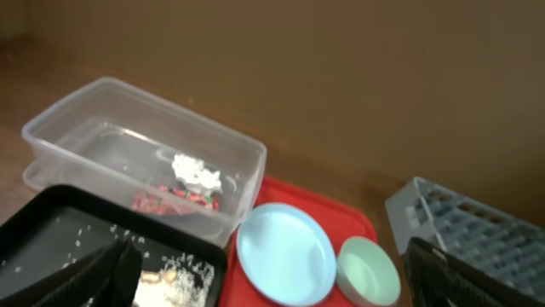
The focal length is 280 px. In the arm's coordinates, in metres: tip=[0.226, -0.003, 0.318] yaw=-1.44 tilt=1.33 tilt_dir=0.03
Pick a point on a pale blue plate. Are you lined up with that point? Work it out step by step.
Pale blue plate: pixel (284, 248)
Spot straight below the gripper: below the picture
Offset right in the picture ~ 0.159 m
Offset up in the picture ~ 0.209 m
Picture right, in the arm's axes = (cos(yaw), sin(yaw)) = (cos(-1.44), sin(-1.44)) = (0.130, -0.991)
Picture up, in the arm's axes = (-sin(yaw), cos(yaw)) = (0.991, 0.130)
Move = offset right * picture right + offset up * picture up = 0.159 * (0.130, -0.991) + 0.209 * (0.991, 0.130) = (0.228, -0.130) m
Goal = tip + move = (0.226, -0.003) + (0.228, -0.130) = (0.454, -0.133) m
Distance to move = sqrt(0.228**2 + (-0.130)**2) = 0.262 m
Lined up (within 0.02 m)? 0.262 >= 0.02, so no
